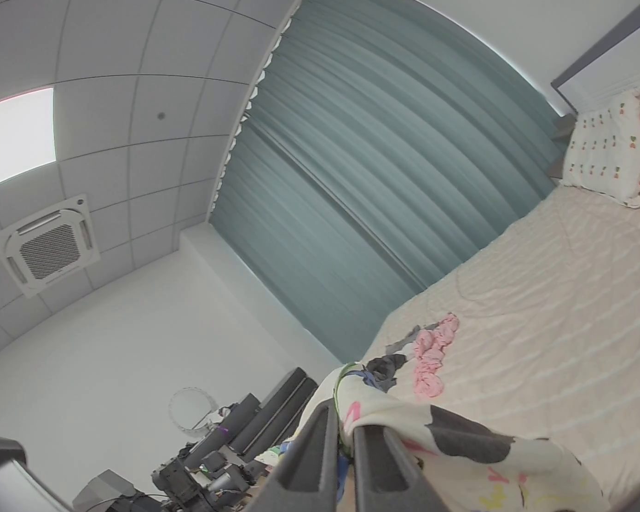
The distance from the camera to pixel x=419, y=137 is 1.56 m.
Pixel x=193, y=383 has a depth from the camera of 2.30 m.
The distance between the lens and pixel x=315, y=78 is 1.79 m.
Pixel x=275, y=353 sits 2.86 m from the camera.
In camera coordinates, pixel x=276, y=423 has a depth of 2.13 m.
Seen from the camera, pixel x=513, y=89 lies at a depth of 1.10 m.
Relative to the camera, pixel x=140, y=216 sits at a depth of 2.26 m.
